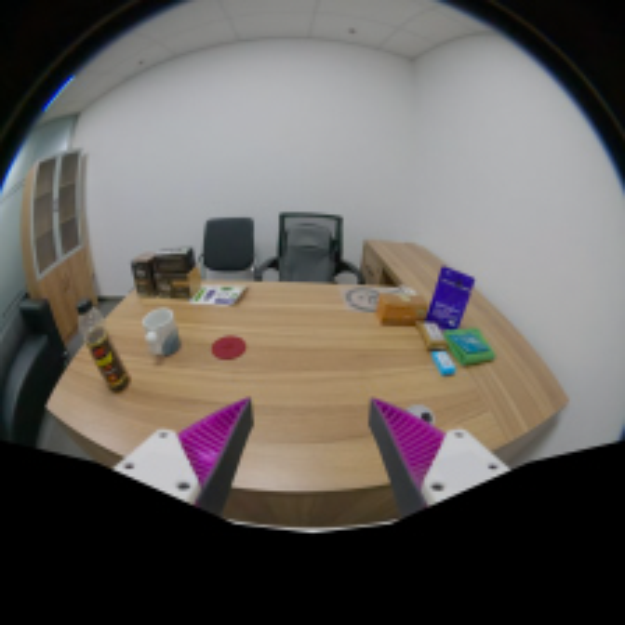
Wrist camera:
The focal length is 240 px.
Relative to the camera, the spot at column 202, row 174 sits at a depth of 156 centimetres.
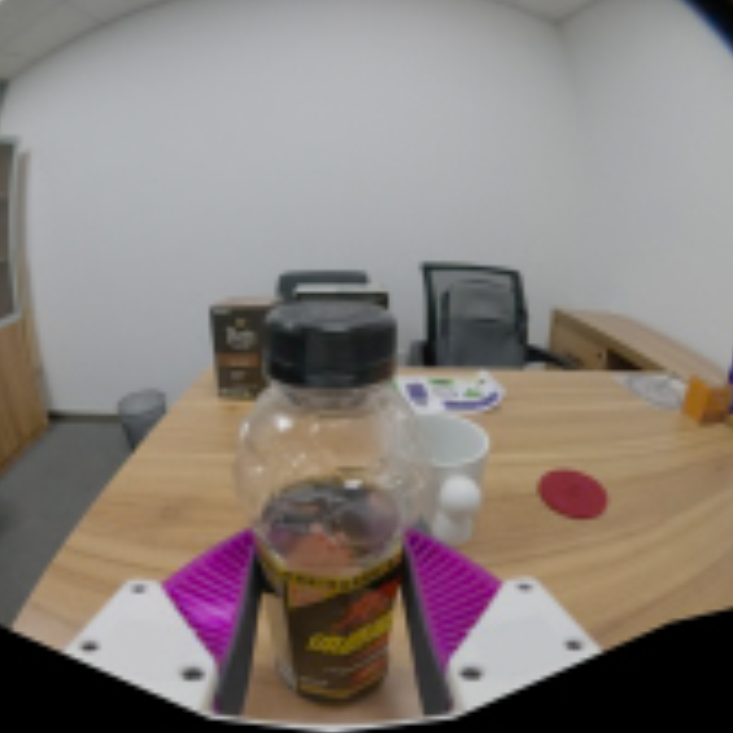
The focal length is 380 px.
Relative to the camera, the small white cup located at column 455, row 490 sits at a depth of 26 centimetres.
